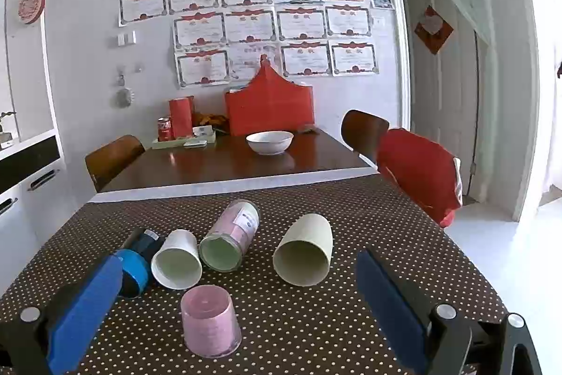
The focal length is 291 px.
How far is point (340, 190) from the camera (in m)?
0.671
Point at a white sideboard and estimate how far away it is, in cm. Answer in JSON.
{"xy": [1, 181], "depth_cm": 104.1}
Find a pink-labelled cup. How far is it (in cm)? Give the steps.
Location: (230, 234)
Endpoints: (215, 223), (247, 248)
Size in the image = sqrt((247 - 215)**2 + (248 - 223)**2) = 41 px
Physical size ~ 6.4 cm
Distance = focal length * physical size / size in the image = 291 * 6.4 / 41 = 45.4 cm
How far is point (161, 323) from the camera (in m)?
0.339
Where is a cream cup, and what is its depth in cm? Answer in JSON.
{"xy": [305, 257], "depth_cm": 42.0}
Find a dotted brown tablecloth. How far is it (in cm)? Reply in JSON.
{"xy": [283, 350], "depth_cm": 28.2}
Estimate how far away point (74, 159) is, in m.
1.633
